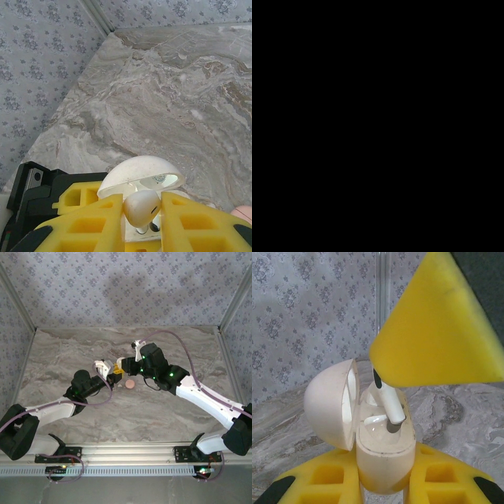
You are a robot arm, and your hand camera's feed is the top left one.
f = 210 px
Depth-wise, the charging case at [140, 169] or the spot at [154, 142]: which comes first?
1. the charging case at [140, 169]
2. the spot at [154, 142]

1

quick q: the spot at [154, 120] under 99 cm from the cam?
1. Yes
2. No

1

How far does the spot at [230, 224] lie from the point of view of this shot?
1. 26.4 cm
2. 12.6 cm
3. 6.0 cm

3

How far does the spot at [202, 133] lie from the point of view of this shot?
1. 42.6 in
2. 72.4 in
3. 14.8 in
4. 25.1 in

3

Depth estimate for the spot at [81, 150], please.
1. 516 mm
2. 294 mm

1

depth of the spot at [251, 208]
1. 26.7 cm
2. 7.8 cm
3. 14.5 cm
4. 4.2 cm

1

